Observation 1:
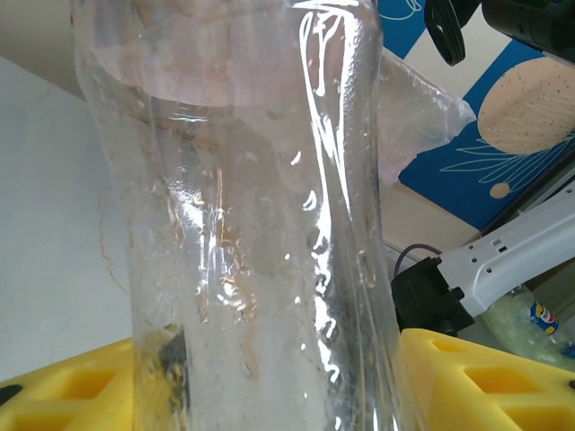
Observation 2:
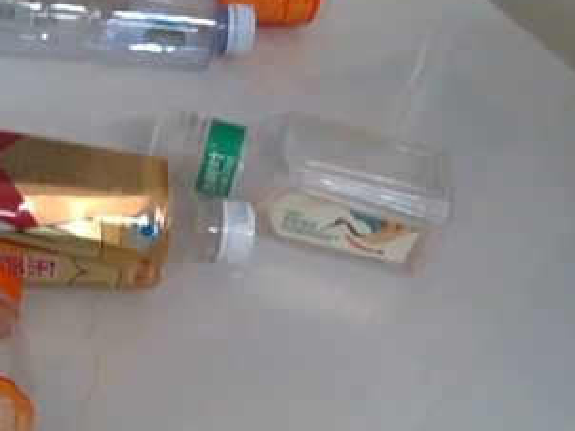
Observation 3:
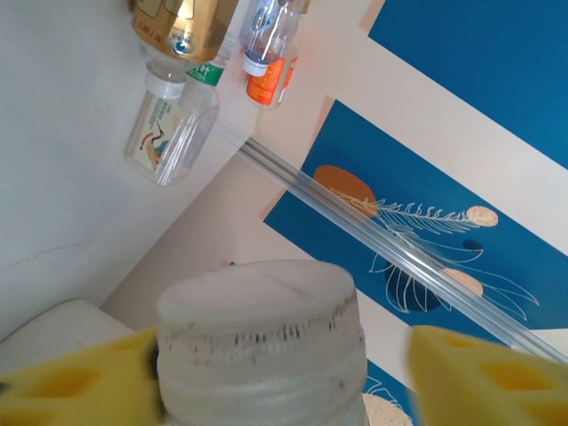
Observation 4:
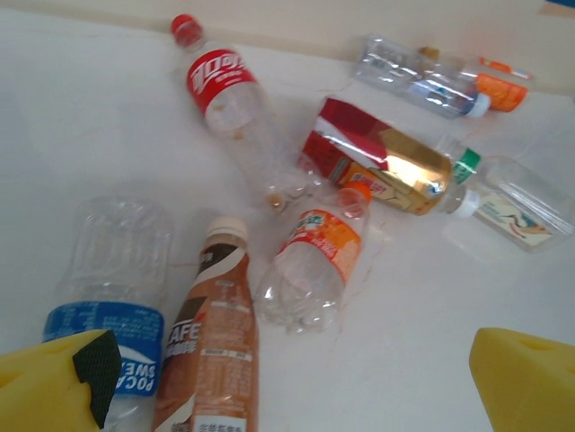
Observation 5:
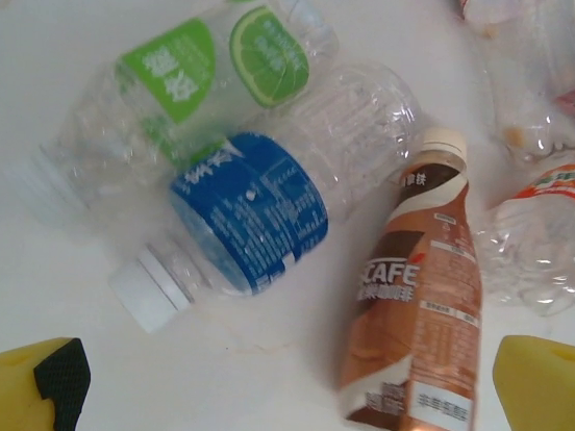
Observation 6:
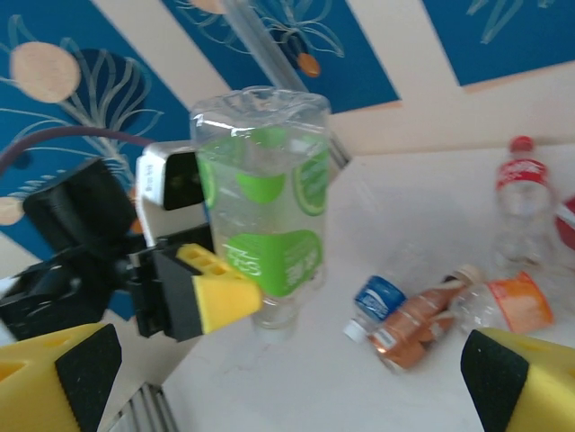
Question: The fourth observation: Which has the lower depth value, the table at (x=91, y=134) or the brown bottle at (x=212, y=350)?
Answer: brown bottle

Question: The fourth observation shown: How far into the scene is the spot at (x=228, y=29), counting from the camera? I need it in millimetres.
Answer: 423

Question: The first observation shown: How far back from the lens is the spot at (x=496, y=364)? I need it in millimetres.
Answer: 71

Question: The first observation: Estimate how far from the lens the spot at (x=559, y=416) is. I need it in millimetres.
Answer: 58

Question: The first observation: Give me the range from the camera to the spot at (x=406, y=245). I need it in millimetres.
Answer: 766

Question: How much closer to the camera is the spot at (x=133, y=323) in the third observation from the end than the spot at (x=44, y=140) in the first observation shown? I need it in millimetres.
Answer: 248

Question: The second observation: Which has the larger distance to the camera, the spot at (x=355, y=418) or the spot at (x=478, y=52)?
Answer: spot at (x=478, y=52)

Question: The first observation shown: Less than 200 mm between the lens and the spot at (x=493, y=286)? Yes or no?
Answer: no

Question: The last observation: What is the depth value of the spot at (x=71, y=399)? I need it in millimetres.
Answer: 76

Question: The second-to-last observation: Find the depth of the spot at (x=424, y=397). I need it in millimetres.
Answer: 161

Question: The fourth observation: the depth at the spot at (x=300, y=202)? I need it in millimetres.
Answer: 292

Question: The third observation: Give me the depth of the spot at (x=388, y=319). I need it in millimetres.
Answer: 743

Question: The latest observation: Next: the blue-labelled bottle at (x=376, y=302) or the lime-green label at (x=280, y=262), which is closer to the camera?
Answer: lime-green label

